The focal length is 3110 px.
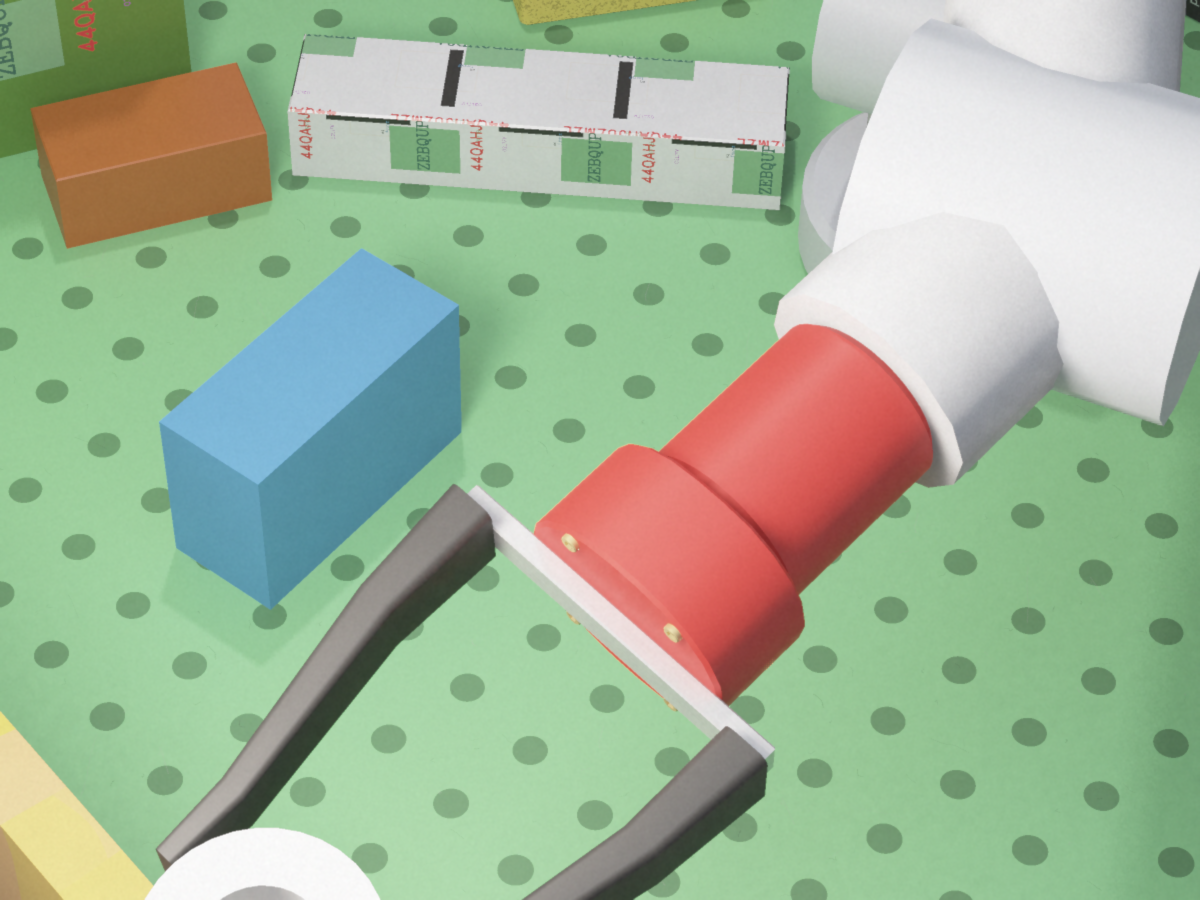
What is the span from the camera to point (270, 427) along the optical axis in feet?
3.553

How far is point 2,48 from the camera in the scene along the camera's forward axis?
48.28 inches

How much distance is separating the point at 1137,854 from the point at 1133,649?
0.288 ft

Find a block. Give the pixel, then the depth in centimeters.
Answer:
[152,154], 121.6 centimeters

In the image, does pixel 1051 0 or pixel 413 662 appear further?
pixel 413 662

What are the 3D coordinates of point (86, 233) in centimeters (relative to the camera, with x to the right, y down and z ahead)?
(-20.3, -8.6, 123.2)

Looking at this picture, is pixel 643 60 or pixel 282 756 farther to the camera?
pixel 643 60

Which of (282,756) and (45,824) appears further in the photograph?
(45,824)

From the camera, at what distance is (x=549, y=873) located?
104.7 centimetres

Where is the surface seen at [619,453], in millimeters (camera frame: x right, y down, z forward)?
(5, 1, 763)

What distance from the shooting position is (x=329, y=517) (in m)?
1.121

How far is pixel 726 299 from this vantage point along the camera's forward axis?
4.015 feet

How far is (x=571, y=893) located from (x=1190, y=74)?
69.9cm

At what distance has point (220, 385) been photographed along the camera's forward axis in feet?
3.594

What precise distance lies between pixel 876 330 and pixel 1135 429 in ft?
1.455

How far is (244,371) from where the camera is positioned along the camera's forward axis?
1100mm

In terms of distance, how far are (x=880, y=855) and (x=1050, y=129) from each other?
1.163 feet

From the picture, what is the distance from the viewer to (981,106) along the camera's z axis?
78.0 cm
